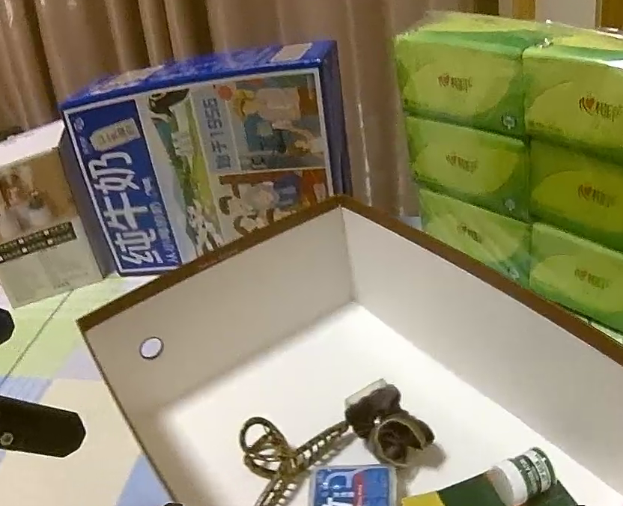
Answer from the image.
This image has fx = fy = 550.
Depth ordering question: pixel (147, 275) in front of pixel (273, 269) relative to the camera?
No
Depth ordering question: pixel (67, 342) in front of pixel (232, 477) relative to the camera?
No
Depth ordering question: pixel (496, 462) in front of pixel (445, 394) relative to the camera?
Yes
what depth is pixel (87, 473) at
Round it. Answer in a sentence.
Pixel (87, 473) sits 42 cm from the camera.
